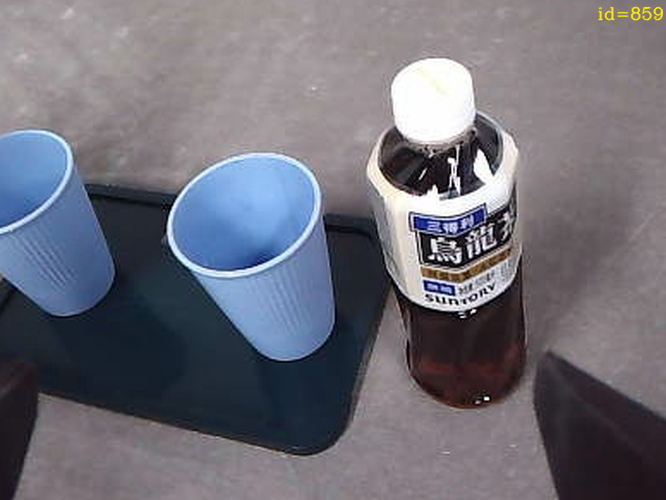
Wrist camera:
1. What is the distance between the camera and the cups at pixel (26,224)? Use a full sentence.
In camera coordinates, the cups at pixel (26,224) have a depth of 42.6 cm.
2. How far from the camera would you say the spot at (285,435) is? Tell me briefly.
The spot at (285,435) is at a depth of 43.4 cm.
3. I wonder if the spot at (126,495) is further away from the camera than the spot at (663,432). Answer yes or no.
Yes.
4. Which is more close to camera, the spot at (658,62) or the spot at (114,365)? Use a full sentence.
Of the spot at (658,62) and the spot at (114,365), nearest the camera position is the spot at (114,365).
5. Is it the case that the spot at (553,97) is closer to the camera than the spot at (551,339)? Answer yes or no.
No.
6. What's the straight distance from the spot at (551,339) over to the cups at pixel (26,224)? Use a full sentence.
The straight-line distance between the spot at (551,339) and the cups at pixel (26,224) is 30.2 cm.
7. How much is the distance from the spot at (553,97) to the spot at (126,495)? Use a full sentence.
A straight line from the spot at (553,97) to the spot at (126,495) would be 38.5 cm long.
